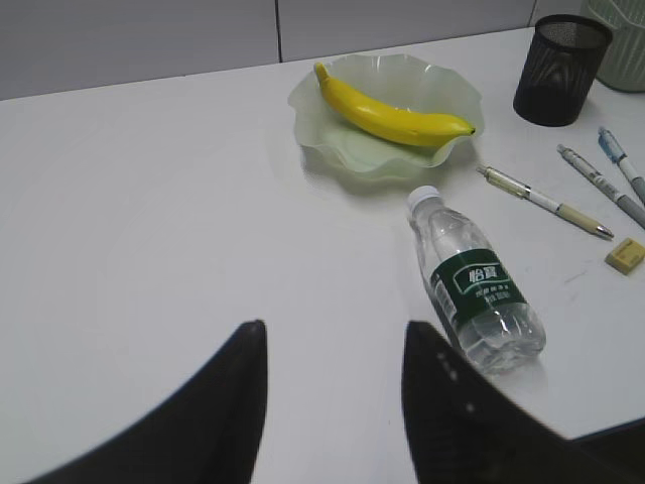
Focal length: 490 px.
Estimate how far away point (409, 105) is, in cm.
61.3
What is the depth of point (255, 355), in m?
0.10
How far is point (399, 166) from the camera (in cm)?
49.1
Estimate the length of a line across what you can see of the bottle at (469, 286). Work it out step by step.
Physical size ≈ 17.4 cm
Opposite edges: (409, 195), (520, 363)
Size in the image = √((520 − 409)² + (363 − 195)²) = 201 px
